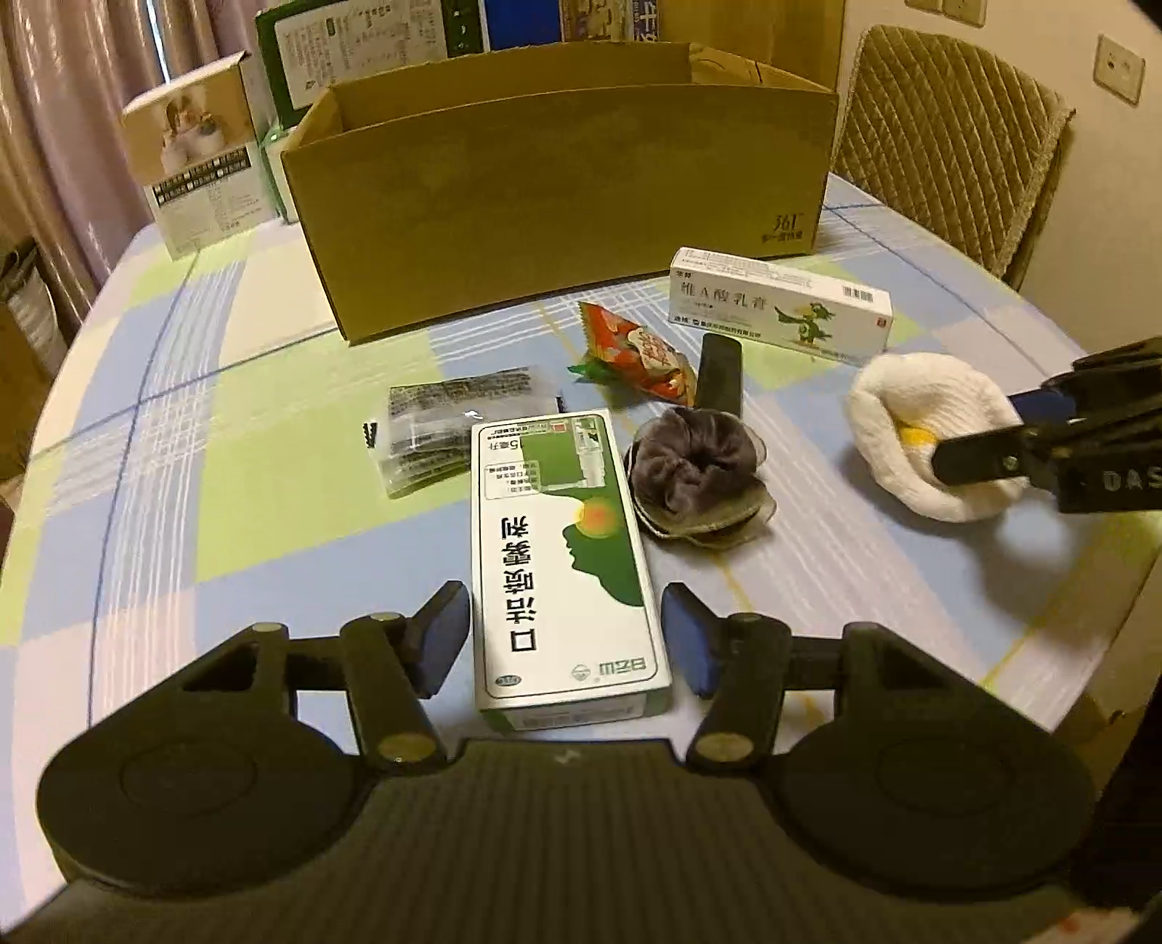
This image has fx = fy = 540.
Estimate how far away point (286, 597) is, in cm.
20.1
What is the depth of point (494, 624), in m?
0.155
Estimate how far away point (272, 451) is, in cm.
25.9
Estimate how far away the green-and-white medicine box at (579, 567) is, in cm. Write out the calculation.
Real span ≈ 5.4 cm
Opposite edges: (471, 578), (644, 561)
Span in the image = √((644 - 471)² + (578 - 561)²) = 174 px
Depth = focal length · real span / span in the image = 540 · 5.4 / 174 = 16.8 cm
